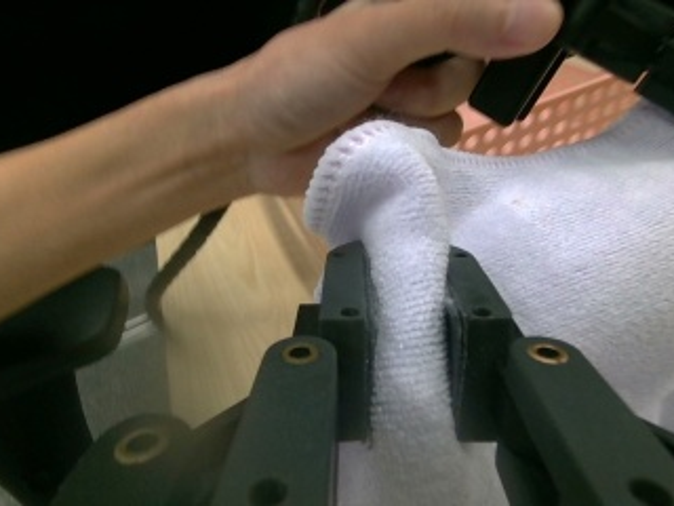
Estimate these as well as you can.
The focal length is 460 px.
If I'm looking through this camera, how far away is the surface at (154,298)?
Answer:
Roughly 372 mm from the viewpoint.
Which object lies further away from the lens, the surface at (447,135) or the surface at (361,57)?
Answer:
The surface at (447,135), I'd say.
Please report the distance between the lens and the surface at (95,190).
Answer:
Around 198 mm.
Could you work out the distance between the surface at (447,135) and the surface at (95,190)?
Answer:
Around 149 mm, point to point.
